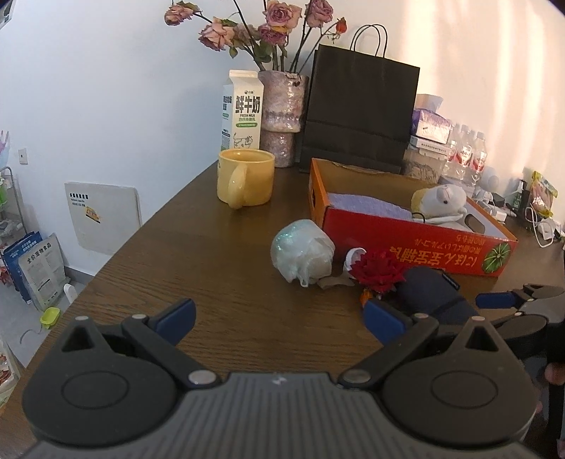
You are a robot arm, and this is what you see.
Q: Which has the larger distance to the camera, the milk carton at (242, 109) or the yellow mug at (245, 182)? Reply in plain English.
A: Between the milk carton at (242, 109) and the yellow mug at (245, 182), the one lying at greater depth is the milk carton.
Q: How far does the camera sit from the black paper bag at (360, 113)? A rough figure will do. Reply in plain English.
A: The distance from the camera to the black paper bag at (360, 113) comes out to 0.56 meters.
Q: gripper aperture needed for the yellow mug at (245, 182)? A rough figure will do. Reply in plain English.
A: The estimated width of the yellow mug at (245, 182) is 0.09 meters.
